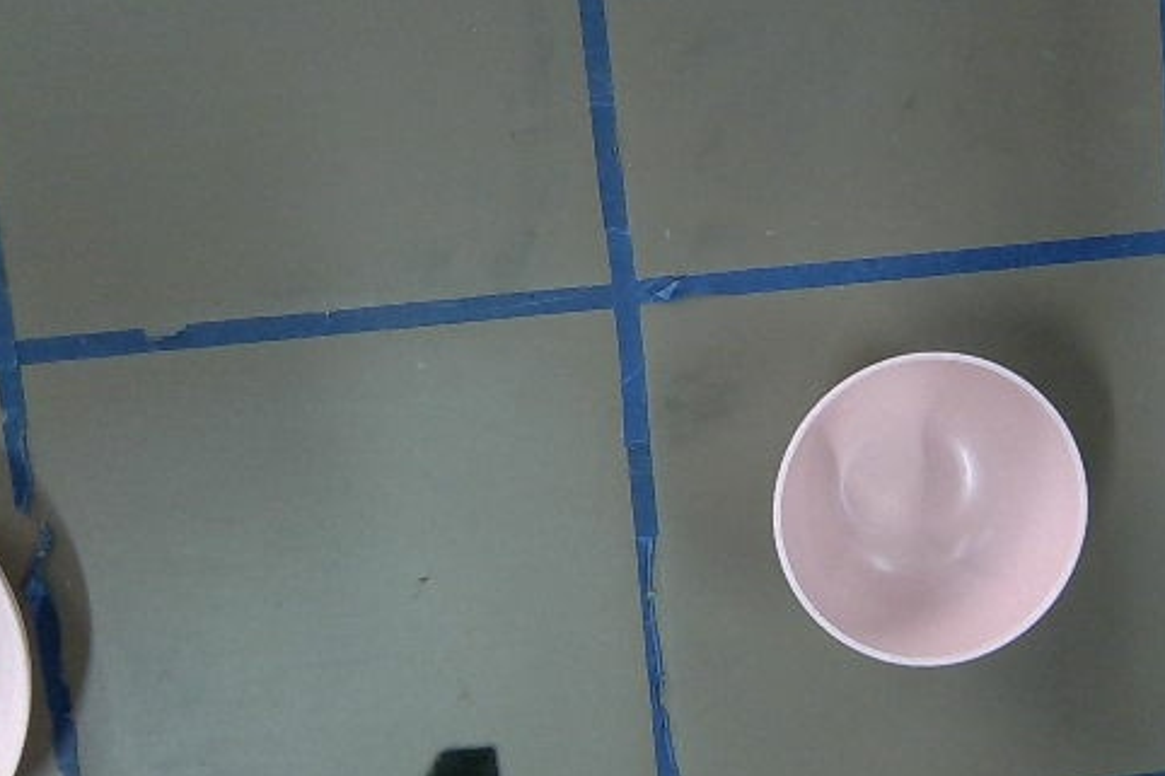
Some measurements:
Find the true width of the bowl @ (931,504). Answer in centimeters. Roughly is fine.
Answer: 12 cm.
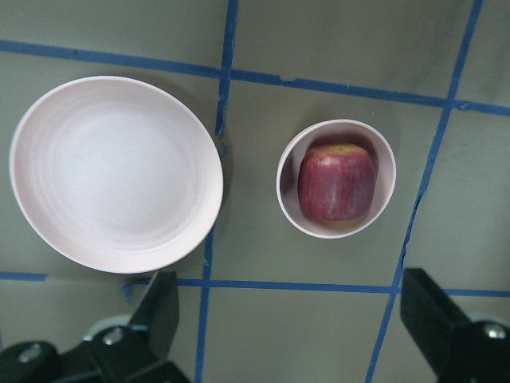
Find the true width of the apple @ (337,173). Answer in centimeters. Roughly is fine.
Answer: 7 cm.
